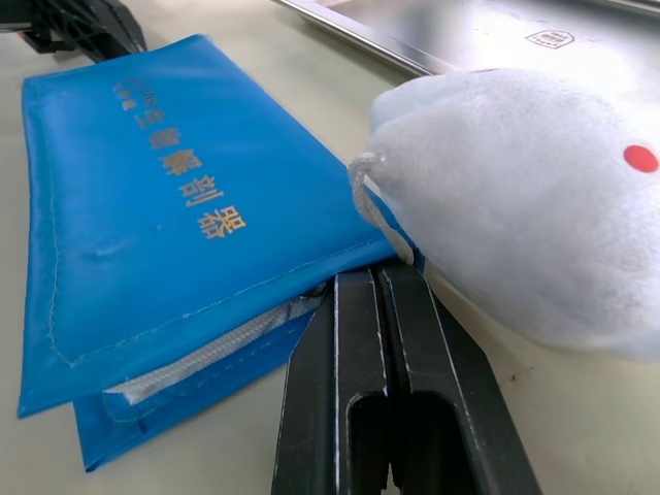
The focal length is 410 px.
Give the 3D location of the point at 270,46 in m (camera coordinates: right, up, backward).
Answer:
(-0.035, 0.111, -0.229)

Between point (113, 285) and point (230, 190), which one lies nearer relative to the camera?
point (113, 285)

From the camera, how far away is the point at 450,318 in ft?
0.23

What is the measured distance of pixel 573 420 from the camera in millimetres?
83

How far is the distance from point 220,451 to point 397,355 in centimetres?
4.8

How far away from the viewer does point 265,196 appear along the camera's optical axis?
0.11 meters

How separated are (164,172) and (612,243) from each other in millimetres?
115

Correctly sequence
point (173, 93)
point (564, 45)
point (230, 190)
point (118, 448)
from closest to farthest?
point (118, 448) → point (230, 190) → point (173, 93) → point (564, 45)

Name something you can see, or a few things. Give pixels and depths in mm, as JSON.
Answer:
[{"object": "white plush toy", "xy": [516, 197], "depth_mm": 63}]

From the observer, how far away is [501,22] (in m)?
0.24

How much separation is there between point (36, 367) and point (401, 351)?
0.221 ft

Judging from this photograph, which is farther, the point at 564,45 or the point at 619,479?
the point at 564,45

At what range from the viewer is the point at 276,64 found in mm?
212

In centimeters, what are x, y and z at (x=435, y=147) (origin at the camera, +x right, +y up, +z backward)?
(1.8, 1.6, -7.1)

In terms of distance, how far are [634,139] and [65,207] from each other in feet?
0.44

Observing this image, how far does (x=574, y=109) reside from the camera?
66mm

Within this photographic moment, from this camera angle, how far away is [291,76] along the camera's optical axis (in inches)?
7.89

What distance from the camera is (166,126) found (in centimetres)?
14.4
